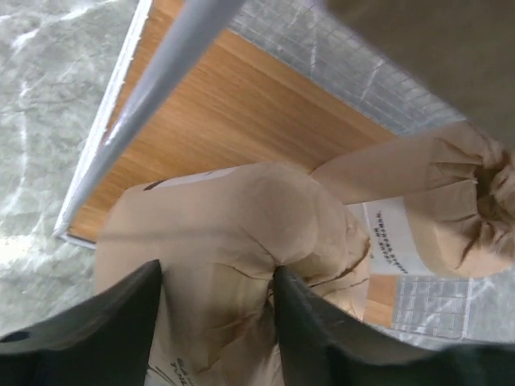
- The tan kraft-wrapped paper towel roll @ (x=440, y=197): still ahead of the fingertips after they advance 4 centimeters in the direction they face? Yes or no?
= Yes.
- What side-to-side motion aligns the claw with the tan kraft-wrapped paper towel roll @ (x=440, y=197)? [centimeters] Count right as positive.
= 12.6
